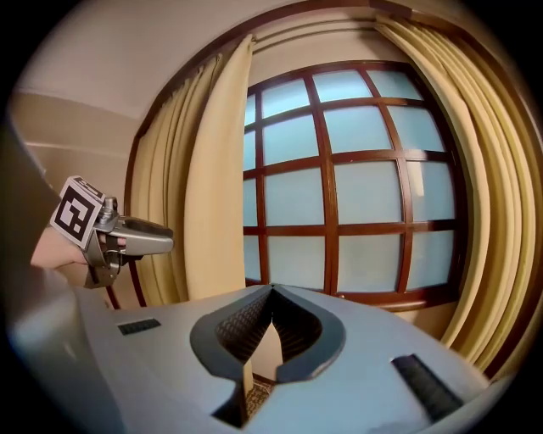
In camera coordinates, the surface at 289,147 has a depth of 0.495 m.
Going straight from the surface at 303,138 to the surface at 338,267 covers 0.526 m.
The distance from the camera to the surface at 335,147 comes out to 0.418 m.
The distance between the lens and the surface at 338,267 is 0.426 m.
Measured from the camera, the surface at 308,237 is 0.475 m away.
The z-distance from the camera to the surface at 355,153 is 0.390 m.
